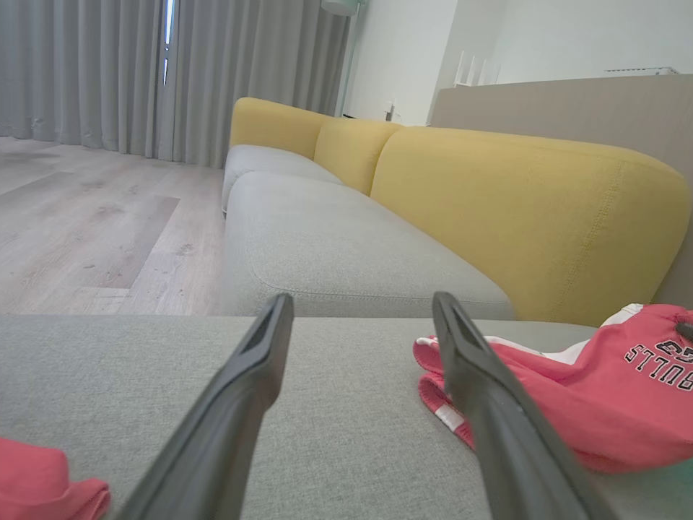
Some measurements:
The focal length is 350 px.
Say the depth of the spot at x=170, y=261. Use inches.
About 50.7 in.
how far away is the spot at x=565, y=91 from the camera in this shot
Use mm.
About 1070 mm.
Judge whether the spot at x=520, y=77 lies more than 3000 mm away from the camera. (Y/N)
N.
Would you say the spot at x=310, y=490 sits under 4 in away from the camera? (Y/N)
N.
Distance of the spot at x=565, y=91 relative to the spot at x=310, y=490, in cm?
About 129.8 cm.
